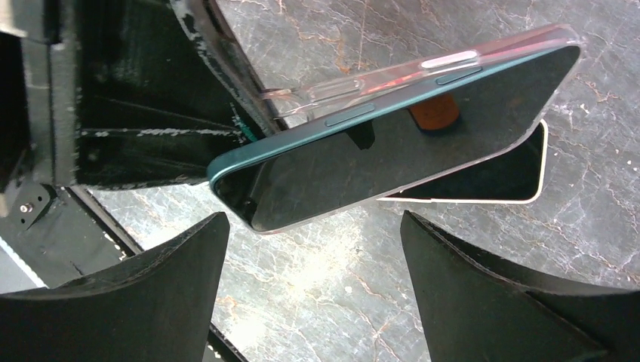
Give me the longest visible dimension of the phone located at (361, 154). In cm, please. Roughly is fine. Number only.
14
Give me the range from the camera to the phone located at (361, 154). In cm, please. Roughly is fine. Number only.
12
